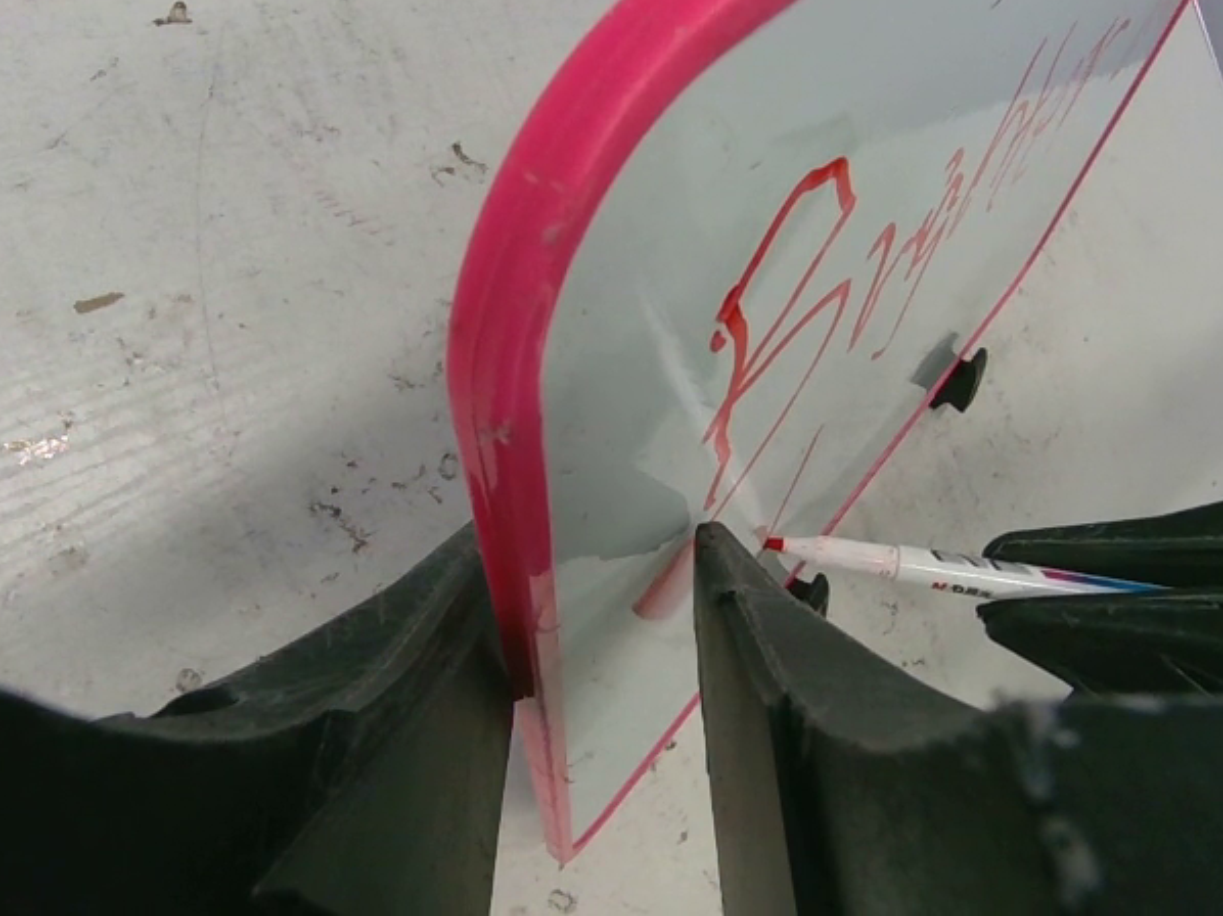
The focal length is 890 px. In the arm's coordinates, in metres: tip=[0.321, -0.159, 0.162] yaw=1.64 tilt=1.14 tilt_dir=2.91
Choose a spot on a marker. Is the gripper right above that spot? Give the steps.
Marker: at (917, 565)
Spot straight below the gripper: (602, 537)
Offset right in the image: about 0.102 m
Offset up in the image: about -0.003 m
Image right, in the arm's axes = (cos(yaw), sin(yaw)) = (cos(1.64), sin(1.64)) = (-0.069, 0.998)
Image up, in the arm's axes = (-sin(yaw), cos(yaw)) = (-0.998, -0.069)
Move = offset right * image right + offset up * image up = 0.102 * (-0.069, 0.998) + (-0.003) * (-0.998, -0.069) = (-0.004, 0.102) m
New position = tip + move = (0.321, -0.159) + (-0.004, 0.102) = (0.317, -0.057) m
Distance to move = sqrt((-0.004)^2 + 0.102^2) = 0.102 m
Lined up (within 0.02 m)? 0.102 >= 0.02, so no
